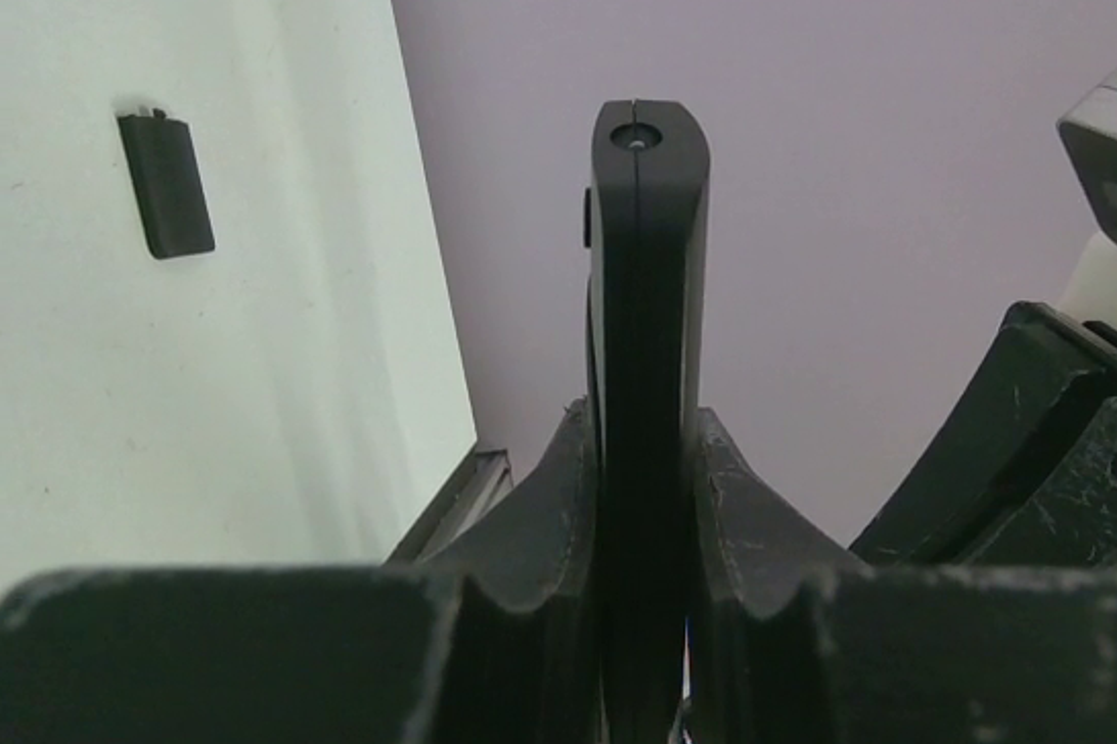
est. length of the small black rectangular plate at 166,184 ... 64 millimeters.
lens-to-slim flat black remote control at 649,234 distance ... 81 millimeters.
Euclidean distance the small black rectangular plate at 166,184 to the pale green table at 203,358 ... 73 millimeters.
